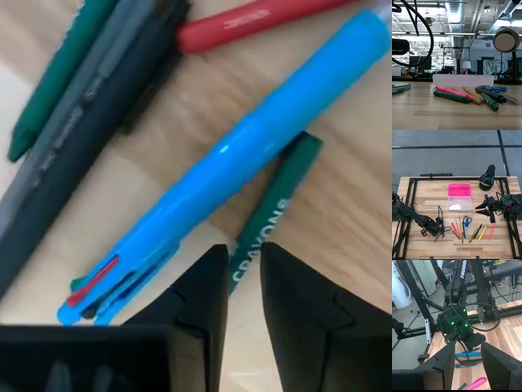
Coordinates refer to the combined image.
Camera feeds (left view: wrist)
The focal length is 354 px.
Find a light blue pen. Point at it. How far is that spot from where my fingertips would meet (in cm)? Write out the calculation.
Where the fingertips would meet: pixel (246, 261), depth: about 11.0 cm
Light blue pen: pixel (243, 163), depth: about 9.7 cm
Ahead = object depth - fingertip depth = 9.7 - 11.0 = -1.3 cm
Right of the fingertips: about -0.2 cm
Down from the fingertips: about -2.9 cm
Straight-line distance = sqrt(ahead^2 + right^2 + down^2) = sqrt((-1.3)^2 + (-0.2)^2 + (-2.9)^2) = 3.2 cm
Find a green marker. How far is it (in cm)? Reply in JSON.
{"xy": [275, 213], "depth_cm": 10.9}
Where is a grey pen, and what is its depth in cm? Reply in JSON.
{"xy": [59, 142], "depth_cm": 11.1}
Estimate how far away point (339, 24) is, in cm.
9.7
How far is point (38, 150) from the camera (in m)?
0.114
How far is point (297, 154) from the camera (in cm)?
10.4
